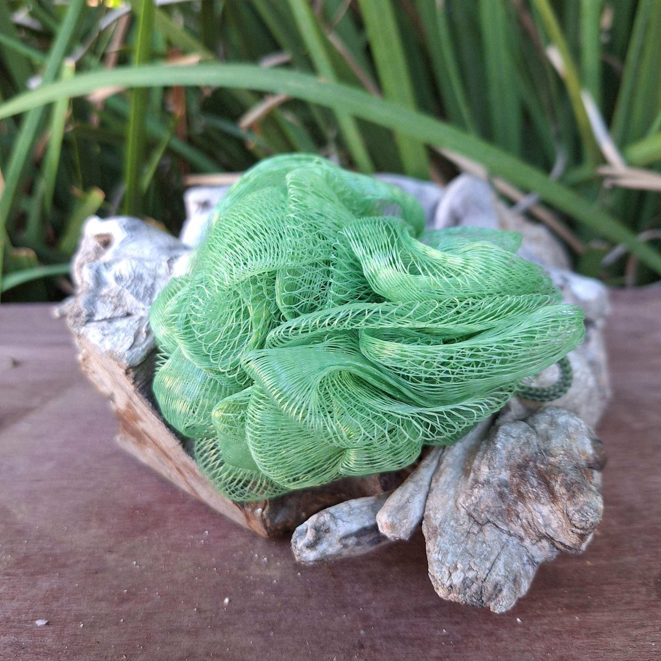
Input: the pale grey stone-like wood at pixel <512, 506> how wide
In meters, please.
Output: 0.044
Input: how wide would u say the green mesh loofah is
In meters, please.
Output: 0.113
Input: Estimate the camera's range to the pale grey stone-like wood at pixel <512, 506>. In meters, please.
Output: 0.217
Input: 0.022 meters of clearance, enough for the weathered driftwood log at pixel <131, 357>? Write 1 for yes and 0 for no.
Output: 0
